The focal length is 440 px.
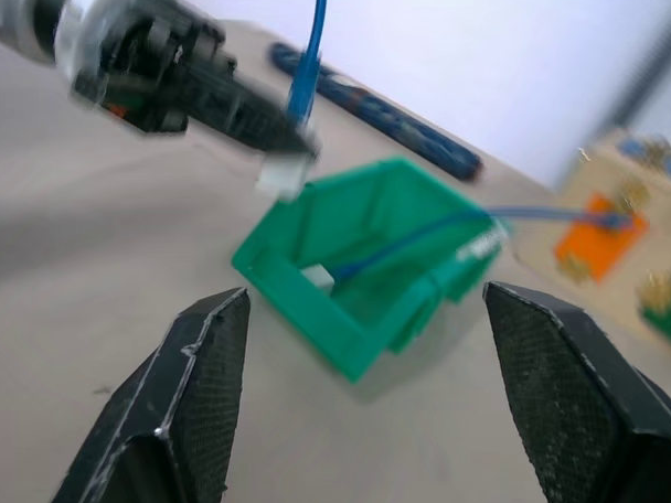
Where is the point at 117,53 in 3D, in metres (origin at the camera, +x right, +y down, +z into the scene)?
(-0.094, -0.085, 0.183)

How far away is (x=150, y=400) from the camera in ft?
0.202

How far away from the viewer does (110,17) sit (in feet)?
0.595

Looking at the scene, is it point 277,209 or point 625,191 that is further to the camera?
point 625,191

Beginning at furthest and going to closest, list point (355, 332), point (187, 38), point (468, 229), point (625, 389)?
point (468, 229) → point (355, 332) → point (187, 38) → point (625, 389)

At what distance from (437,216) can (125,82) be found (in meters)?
0.246

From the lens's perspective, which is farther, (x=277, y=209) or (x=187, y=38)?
(x=277, y=209)

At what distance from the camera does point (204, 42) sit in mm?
201

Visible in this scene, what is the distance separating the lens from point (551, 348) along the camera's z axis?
0.242ft

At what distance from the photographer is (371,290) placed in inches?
13.37

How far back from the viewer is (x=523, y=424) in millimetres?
83

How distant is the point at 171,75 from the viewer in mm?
191

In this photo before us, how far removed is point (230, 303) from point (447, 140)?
531mm

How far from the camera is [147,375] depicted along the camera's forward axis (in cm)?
6.6

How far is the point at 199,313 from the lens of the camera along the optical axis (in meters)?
0.080

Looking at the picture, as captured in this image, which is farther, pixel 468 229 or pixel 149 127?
pixel 468 229

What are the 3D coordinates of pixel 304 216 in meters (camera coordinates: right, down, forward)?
(-0.021, -0.024, 0.302)

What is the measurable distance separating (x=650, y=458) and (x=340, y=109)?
62.9 cm

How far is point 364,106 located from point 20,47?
459 mm

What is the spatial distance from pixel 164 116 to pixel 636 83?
2.502 feet

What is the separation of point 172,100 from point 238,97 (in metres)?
0.033

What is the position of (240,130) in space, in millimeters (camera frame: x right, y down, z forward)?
(-44, -56, 199)

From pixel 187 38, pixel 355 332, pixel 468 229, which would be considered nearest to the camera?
pixel 187 38
